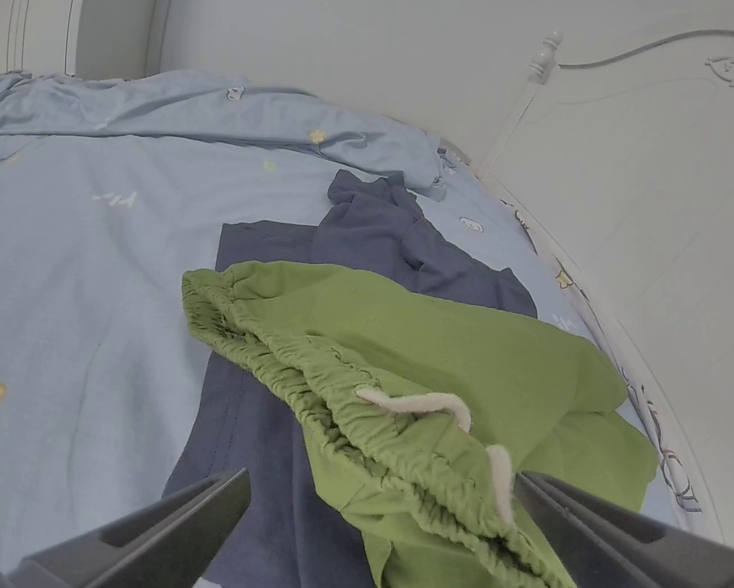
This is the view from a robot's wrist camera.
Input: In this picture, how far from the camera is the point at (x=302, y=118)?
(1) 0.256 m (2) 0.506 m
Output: (2)
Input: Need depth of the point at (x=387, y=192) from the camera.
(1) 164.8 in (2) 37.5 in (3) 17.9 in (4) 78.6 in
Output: (3)
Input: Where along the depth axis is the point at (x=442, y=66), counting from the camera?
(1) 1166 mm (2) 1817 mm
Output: (1)
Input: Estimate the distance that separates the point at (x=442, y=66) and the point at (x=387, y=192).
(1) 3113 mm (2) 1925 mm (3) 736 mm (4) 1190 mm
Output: (4)
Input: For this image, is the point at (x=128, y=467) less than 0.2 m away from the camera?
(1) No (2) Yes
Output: (2)
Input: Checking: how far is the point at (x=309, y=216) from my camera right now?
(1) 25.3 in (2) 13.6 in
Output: (2)
